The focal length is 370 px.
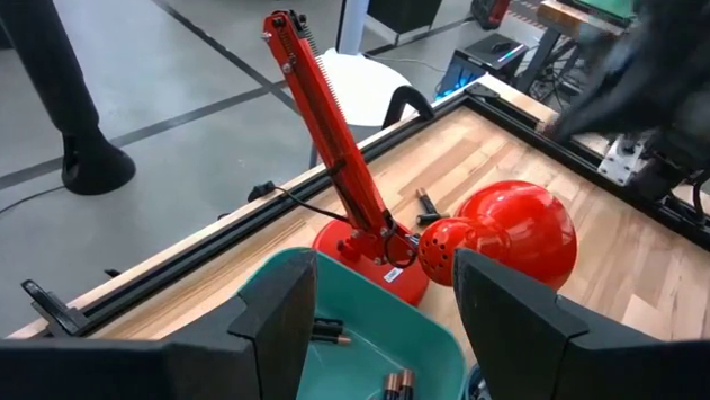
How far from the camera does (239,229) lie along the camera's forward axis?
44.9 centimetres

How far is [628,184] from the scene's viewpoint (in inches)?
25.53

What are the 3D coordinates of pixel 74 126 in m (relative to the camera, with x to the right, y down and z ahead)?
(-1.056, -0.276, 1.367)

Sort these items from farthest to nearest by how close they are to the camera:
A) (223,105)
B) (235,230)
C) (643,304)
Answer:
1. (223,105)
2. (643,304)
3. (235,230)

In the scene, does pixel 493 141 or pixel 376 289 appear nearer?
pixel 376 289

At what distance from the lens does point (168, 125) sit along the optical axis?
1.927 meters

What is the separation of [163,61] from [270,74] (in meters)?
0.674

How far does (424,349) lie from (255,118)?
6.388 feet

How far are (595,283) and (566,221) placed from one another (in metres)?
0.257

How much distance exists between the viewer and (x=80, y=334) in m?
0.335

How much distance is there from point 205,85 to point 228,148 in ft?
2.028

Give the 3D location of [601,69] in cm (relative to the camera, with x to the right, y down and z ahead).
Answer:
(21.3, -11.3, 31.2)

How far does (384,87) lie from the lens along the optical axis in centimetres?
116.9

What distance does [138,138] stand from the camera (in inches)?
72.04

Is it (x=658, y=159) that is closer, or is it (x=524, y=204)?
(x=524, y=204)

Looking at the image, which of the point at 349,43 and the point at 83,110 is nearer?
the point at 83,110

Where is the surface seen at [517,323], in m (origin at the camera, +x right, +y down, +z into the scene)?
(0.033, 0.025, 0.073)

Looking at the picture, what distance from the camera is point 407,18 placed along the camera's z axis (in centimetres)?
322.4

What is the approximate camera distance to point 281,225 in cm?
48.2

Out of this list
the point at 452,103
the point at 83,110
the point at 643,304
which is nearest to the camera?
the point at 643,304

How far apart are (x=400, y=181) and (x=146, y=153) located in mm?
1612

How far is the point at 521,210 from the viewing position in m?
0.329

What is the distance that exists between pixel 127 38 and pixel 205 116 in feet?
3.294
